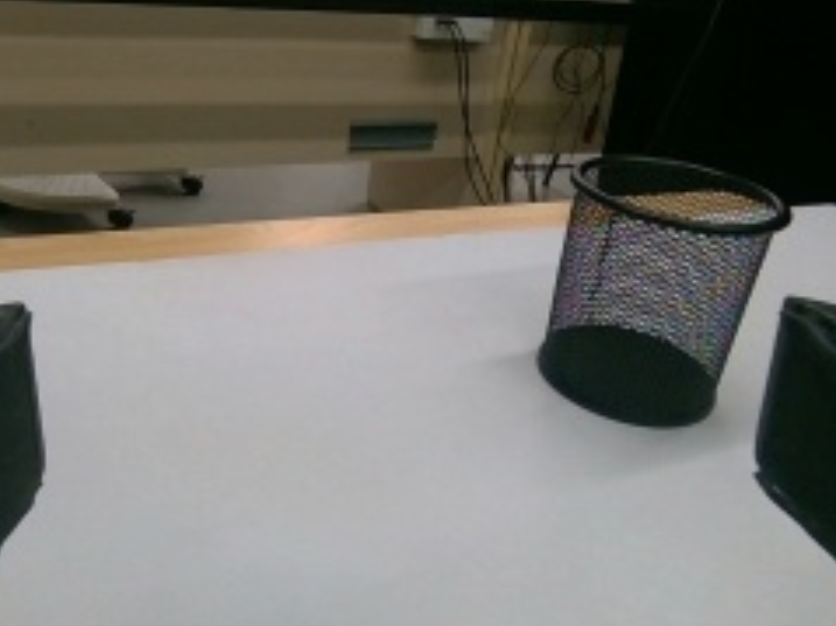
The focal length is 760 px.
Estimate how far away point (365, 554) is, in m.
0.26
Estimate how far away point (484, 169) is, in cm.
173.8
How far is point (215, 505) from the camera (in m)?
0.27
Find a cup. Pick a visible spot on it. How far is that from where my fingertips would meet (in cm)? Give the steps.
Where the fingertips would meet: at (383, 333), depth ~ 11.4 cm
Cup: at (669, 229), depth ~ 29.7 cm
Ahead = object depth - fingertip depth = 29.7 - 11.4 = 18.3 cm
Right of the fingertips ~ 12.8 cm
Down from the fingertips ~ -2.9 cm
Total distance = sqrt(ahead**2 + right**2 + down**2) = sqrt(18.3**2 + 12.8**2 + (-2.9)**2) = 22.5 cm
